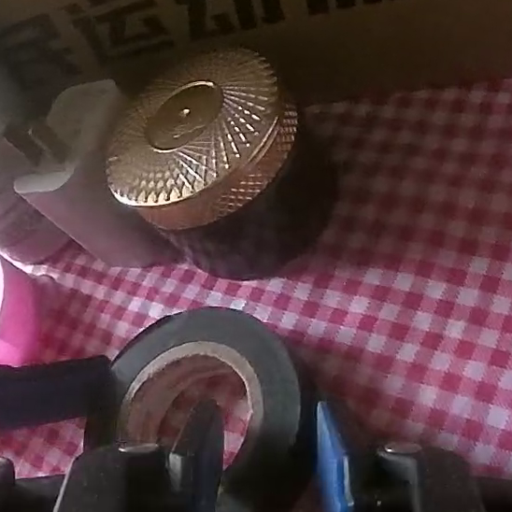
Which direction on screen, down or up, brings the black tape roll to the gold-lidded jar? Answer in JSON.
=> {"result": "up"}
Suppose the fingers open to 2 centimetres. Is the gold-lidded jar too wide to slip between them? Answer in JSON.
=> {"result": true}
